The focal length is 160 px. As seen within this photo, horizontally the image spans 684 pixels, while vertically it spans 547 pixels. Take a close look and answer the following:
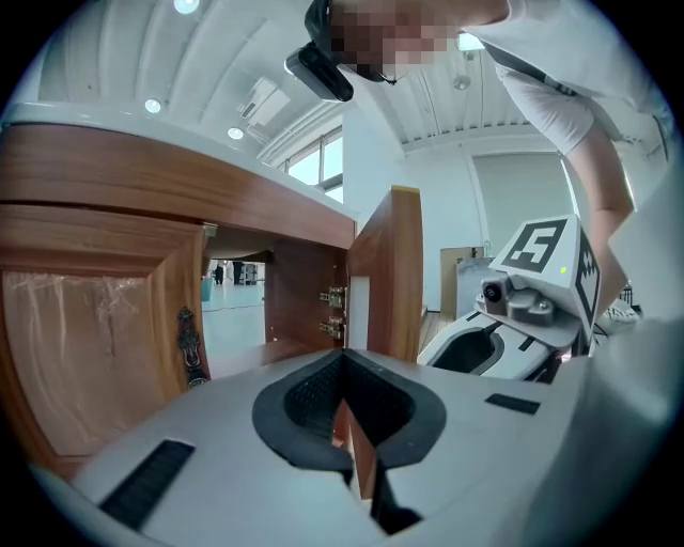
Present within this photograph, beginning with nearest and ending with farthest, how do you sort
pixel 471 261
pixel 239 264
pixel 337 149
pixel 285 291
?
pixel 285 291, pixel 471 261, pixel 337 149, pixel 239 264

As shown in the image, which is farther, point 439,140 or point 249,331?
point 439,140

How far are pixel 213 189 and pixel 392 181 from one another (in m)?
3.42

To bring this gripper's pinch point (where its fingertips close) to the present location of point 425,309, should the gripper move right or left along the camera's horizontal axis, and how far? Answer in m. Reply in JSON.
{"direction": "right", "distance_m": 1.316}

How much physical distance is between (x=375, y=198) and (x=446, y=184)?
1.37 metres

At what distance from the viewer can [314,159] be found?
463.5 cm

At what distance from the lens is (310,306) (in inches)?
17.90

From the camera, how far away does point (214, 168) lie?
0.461 ft

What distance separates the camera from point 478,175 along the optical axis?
204.2 cm

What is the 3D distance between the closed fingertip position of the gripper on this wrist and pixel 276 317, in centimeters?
54.3

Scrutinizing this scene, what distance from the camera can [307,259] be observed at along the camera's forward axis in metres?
0.47

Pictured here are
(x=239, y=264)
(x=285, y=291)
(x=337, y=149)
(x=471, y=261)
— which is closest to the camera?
(x=285, y=291)

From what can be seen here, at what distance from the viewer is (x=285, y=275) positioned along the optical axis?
533 millimetres

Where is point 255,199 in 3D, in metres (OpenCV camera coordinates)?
(-0.116, -0.099, 0.190)

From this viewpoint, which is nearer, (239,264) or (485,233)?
(485,233)

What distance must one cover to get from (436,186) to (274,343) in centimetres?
323.2

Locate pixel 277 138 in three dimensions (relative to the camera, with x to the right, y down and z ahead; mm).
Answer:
(-2374, -4940, 4646)

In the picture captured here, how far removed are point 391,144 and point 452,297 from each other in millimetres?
2826

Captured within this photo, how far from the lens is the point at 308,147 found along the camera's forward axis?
4871 millimetres

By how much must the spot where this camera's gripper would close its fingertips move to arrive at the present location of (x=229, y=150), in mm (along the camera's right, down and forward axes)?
(-153, -211, 41)

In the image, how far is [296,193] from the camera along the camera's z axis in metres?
0.25

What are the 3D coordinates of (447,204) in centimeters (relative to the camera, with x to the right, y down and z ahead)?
(179.1, -116.5, 234.1)

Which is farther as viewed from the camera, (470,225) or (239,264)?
(239,264)

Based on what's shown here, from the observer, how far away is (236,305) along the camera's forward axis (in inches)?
69.71

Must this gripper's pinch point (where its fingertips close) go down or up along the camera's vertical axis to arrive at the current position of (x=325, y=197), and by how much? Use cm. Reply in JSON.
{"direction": "up", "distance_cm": 20.8}

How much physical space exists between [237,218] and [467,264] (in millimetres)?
2288

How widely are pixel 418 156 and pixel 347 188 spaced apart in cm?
166.5
